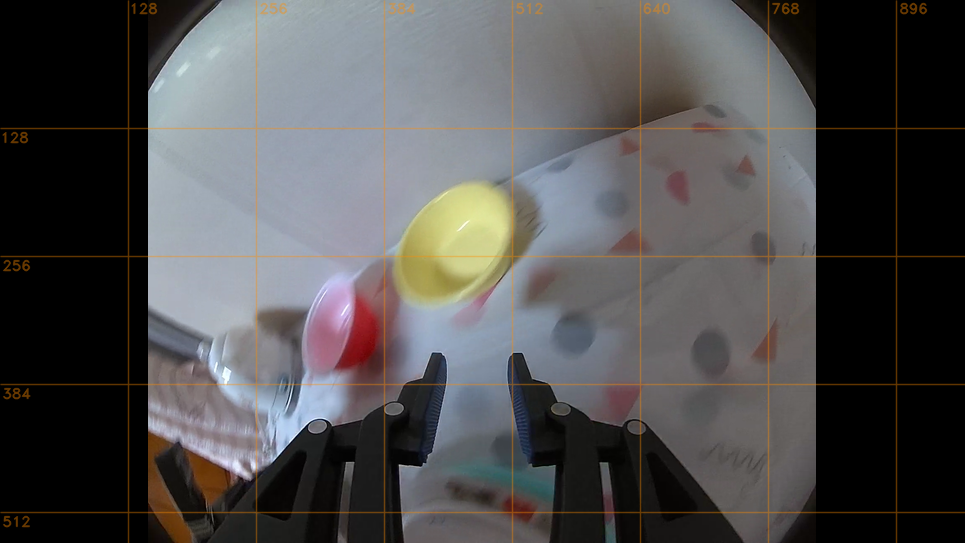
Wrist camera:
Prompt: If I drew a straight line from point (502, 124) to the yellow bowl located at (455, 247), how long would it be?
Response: Around 5 inches.

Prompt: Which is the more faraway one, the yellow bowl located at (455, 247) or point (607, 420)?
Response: The yellow bowl located at (455, 247).

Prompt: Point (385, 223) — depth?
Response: Around 12 inches.

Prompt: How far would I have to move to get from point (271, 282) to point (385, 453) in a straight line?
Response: Around 15 inches.

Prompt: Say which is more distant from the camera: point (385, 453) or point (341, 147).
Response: Point (341, 147).

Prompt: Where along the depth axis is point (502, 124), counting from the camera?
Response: Around 9 inches.

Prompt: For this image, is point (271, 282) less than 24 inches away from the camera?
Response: Yes.

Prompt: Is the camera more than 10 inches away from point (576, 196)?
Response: No.

